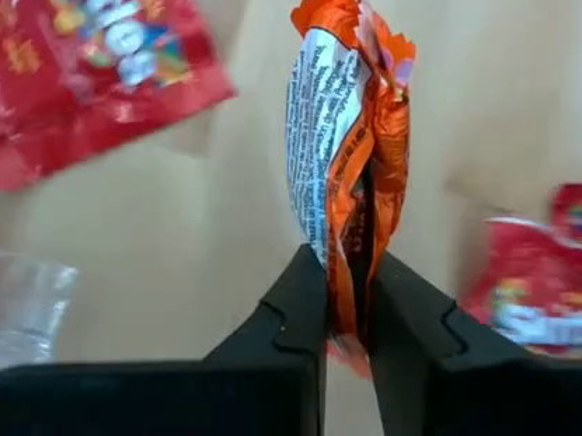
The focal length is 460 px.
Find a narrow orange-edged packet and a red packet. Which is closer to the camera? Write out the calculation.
Narrow orange-edged packet: pixel (348, 87), depth ≈ 8.1 cm
Red packet: pixel (55, 17), depth ≈ 12.5 cm
Comparison: 8.1 < 12.5
Closer to the camera: narrow orange-edged packet
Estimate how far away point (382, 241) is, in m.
0.09
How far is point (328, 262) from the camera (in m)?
0.08
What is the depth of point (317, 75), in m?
0.08
